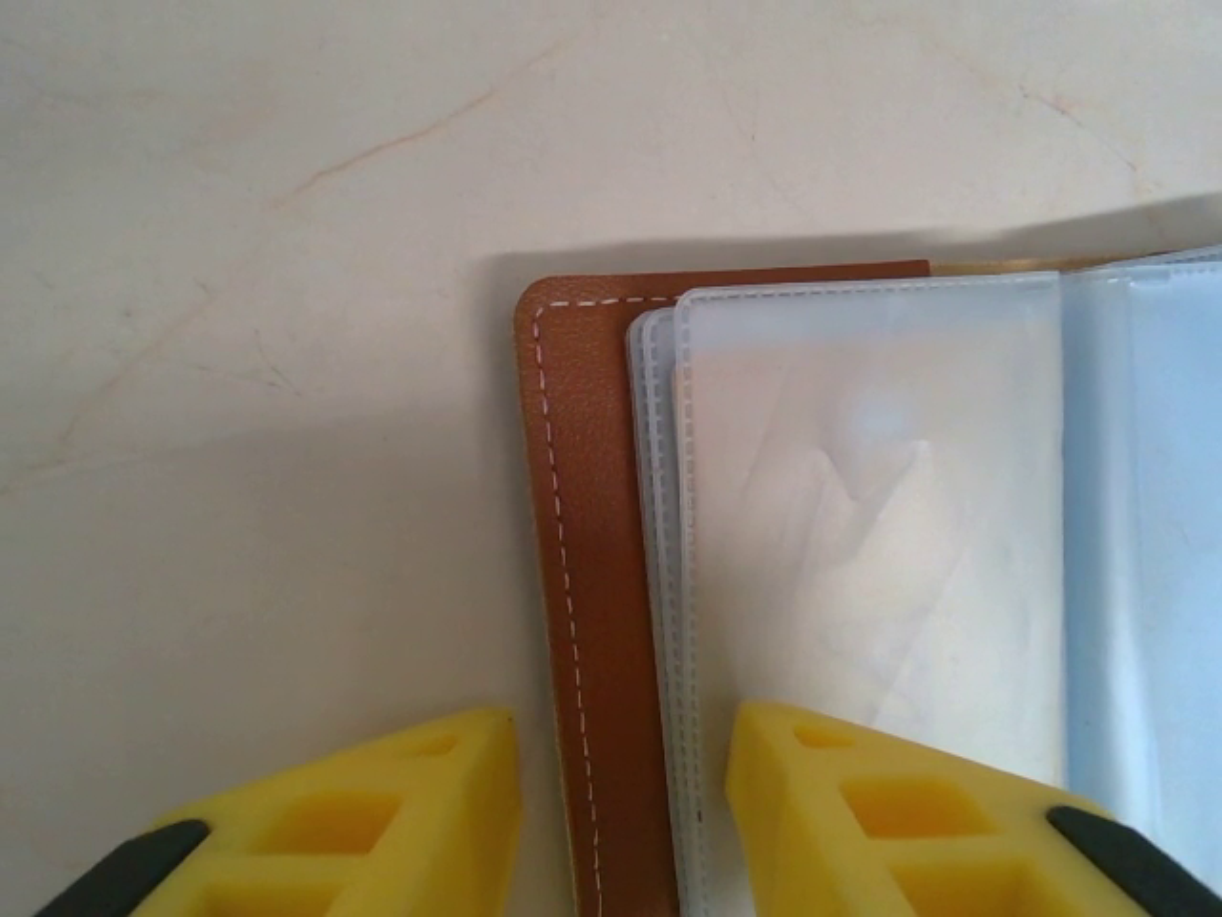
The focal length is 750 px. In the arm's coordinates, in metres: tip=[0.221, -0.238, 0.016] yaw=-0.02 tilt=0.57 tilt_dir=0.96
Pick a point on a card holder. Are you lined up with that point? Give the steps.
Card holder: pixel (592, 574)
Going straight down, the gripper lands at: (624, 737)
Gap right in the image ≈ -0.004 m
Gap up in the image ≈ 0.021 m
Image right, in the arm's axes = (cos(yaw), sin(yaw)) = (cos(-0.02), sin(-0.02)) = (1.000, -0.020)
Image up, in the arm's axes = (-sin(yaw), cos(yaw)) = (0.020, 1.000)
Move = gap right × image right + gap up × image up = -0.004 × (1.000, -0.020) + 0.021 × (0.020, 1.000) = (-0.004, 0.021) m
New position = tip + move = (0.221, -0.238) + (-0.004, 0.021) = (0.217, -0.217) m
Length of the move = √((-0.004)² + 0.021²) = 0.021 m
Lined up (within 0.02 m)? 0.021 ≥ 0.02, so no
